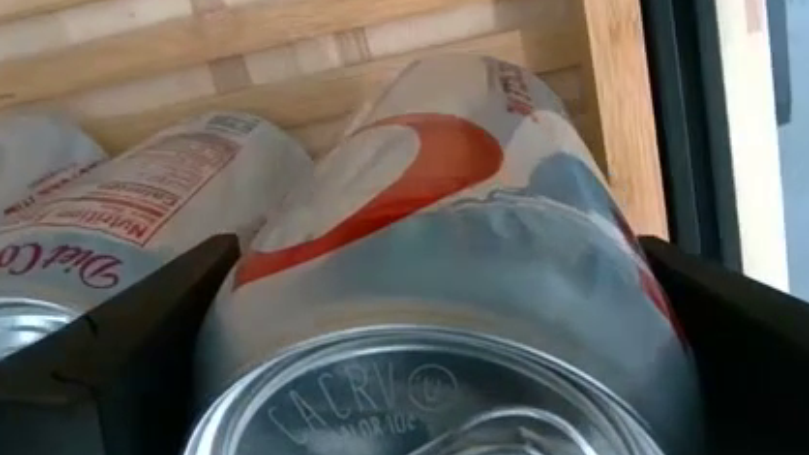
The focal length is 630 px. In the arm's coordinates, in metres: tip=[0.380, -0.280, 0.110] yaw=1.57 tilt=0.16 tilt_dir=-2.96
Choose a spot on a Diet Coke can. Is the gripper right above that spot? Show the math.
Diet Coke can: at (432, 270)
Where the gripper would land: (448, 259)
Gap right in the image ≈ -0.004 m
Gap up in the image ≈ 0.013 m
Image right, in the arm's axes = (cos(yaw), sin(yaw)) = (cos(1.57), sin(1.57)) = (0.001, 1.000)
Image up, in the arm's axes = (-sin(yaw), cos(yaw)) = (-1.000, 0.001)
Move = gap right × image right + gap up × image up = -0.004 × (0.001, 1.000) + 0.013 × (-1.000, 0.001) = (-0.013, -0.004) m
New position = tip + move = (0.380, -0.280) + (-0.013, -0.004) = (0.367, -0.284) m
Length of the move = √((-0.013)² + (-0.004)²) = 0.014 m
Lined up (within 0.02 m)? 0.014 < 0.02, so yes
